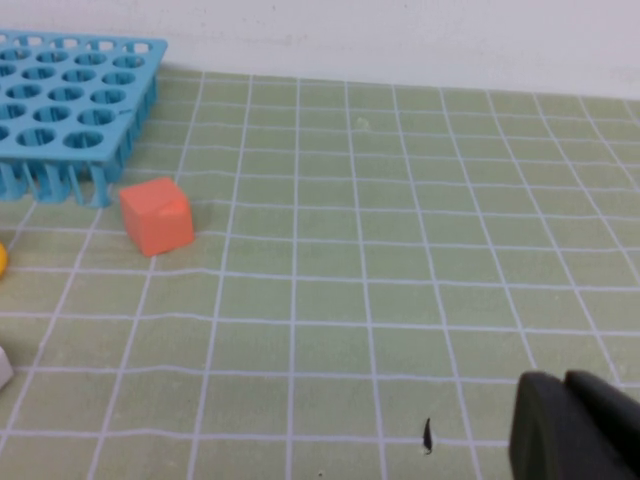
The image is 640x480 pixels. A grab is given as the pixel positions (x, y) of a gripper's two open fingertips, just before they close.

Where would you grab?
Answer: [[117, 242], [196, 214]]

